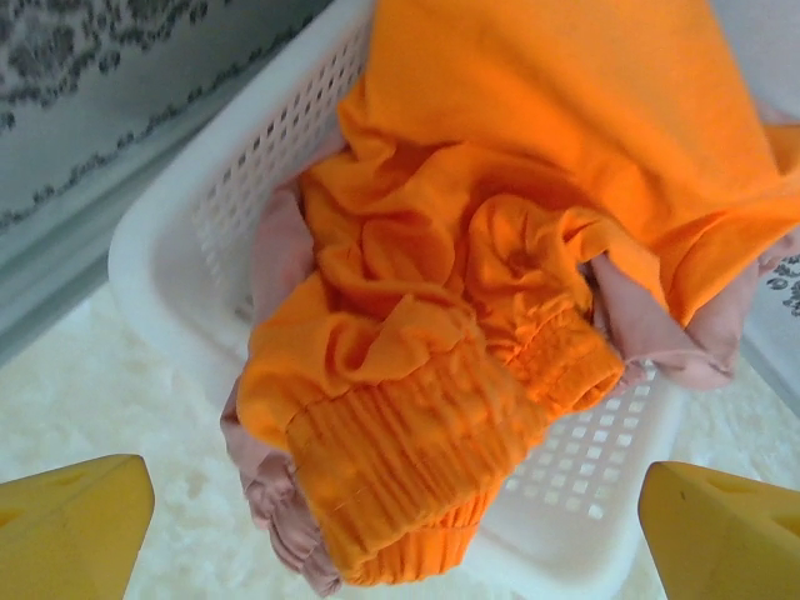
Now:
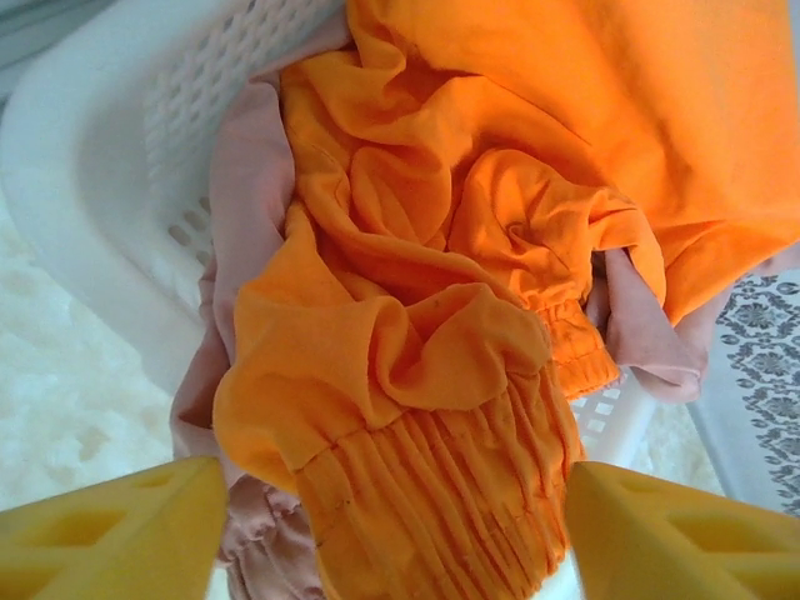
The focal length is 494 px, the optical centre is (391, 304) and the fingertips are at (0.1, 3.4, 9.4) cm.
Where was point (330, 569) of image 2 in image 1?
[305, 487]
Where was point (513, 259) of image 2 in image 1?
[515, 284]
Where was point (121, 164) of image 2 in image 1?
[188, 268]
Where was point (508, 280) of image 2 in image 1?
[512, 302]
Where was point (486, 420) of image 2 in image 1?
[417, 387]
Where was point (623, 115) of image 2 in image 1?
[592, 144]
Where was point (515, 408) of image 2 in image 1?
[440, 376]
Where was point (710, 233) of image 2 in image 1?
[714, 226]
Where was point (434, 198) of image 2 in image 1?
[436, 247]
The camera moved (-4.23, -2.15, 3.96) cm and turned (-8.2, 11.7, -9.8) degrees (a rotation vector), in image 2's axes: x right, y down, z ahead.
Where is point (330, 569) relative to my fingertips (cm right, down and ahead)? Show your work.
Match in image 1: (305, 487)
Lens distortion: small
Without the rotation = (305, 487) rotated by (8.2, -11.7, 9.8) degrees = (176, 393)
Disparity in y = 393 - 569 = -176 px
Pixels from centre = 393 - 304 = 89 px
Depth = (focal length * move down - pixels from centre * move ahead) / disparity = (494 * (-2.15) - 89 * 3.96) / (-176) = (-1062.1 - 352.44) / (-176) = -1414.54 / (-176) = 8.0 cm
Right of the camera = (x - centre x) * depth / focal length = (330 - 391) * 8.0 / 494 = -1.0 cm
Down from the camera = (y - centre y) * depth / focal length = (569 - 304) * 8.0 / 494 = 4.3 cm
From the fingertips = (right, down, depth) - fingertips = (-1.0, 4.3, 8.0) - (0.1, 3.4, 9.4) = (-1.1, 0.9, -1.4) cm
If I closed now, would that point be between the fingertips? yes
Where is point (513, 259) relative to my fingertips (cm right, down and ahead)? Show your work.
Match in image 1: (515, 284)
Lens distortion: small
Without the rotation = (515, 284) rotated by (8.2, -11.7, 9.8) degrees = (420, 227)
Disparity in x = 420 - 513 = -93 px
Pixels from centre = 420 - 391 = 29 px
Depth = (focal length * move right - pixels from centre * move ahead) / disparity = (494 * (-4.23) - 29 * 3.96) / (-93) = (-2089.62 - 114.84) / (-93) = -2204.46 / (-93) = 23.7 cm
Right of the camera = (x - centre x) * depth / focal length = (513 - 391) * 23.7 / 494 = 5.9 cm
Down from the camera = (y - centre y) * depth / focal length = (259 - 304) * 23.7 / 494 = -2.2 cm
From the fingertips = (right, down, depth) - fingertips = (5.9, -2.2, 23.7) - (0.1, 3.4, 9.4) = (5.8, -5.6, 14.3) cm
If I closed now, would that point be between the fingertips? no
